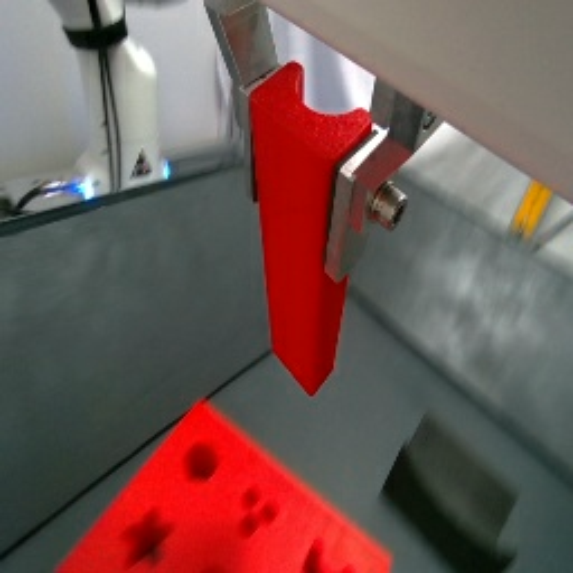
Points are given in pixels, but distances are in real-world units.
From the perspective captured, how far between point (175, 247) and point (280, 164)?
34.3cm

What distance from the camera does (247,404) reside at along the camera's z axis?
46.7 centimetres

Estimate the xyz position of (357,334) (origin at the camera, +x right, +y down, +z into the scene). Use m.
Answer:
(0.131, 0.058, 0.594)

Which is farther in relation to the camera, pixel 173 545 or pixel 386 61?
pixel 173 545

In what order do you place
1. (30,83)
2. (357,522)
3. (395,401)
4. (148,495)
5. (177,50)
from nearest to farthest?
(148,495) < (357,522) < (395,401) < (30,83) < (177,50)

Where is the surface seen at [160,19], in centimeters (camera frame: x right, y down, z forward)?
(-29.7, -50.2, 86.0)

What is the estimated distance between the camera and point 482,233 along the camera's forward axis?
593 mm

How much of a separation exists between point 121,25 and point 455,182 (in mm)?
614

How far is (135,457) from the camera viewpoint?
391 millimetres

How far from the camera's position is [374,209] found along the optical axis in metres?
0.111

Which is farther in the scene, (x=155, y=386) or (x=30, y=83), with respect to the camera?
(x=30, y=83)

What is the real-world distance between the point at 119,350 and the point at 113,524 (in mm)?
141

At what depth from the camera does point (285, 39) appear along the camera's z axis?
89.8cm

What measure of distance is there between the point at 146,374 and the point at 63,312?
0.101 m

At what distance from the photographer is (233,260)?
49.8 centimetres

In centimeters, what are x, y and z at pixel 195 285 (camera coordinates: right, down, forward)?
(-10.9, -0.4, 45.7)

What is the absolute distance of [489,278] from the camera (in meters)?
0.573

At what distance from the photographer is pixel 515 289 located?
55.5 centimetres

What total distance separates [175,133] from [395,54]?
1.013 meters

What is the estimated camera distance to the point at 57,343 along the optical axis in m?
0.353

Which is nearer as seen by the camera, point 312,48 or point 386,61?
point 386,61

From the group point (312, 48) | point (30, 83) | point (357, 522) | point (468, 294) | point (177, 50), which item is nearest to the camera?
point (357, 522)

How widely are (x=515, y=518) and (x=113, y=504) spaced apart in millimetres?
462
